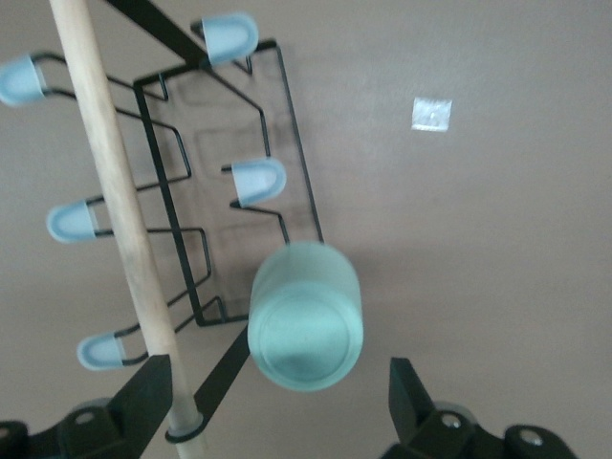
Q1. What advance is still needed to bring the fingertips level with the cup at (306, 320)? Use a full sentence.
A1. In the pointing direction, the distance still to close between the jaws and the cup at (306, 320) is 1.3 centimetres.

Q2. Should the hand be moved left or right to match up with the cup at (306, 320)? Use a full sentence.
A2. Aligning the TCP with the cup at (306, 320) requires a shift to the right.

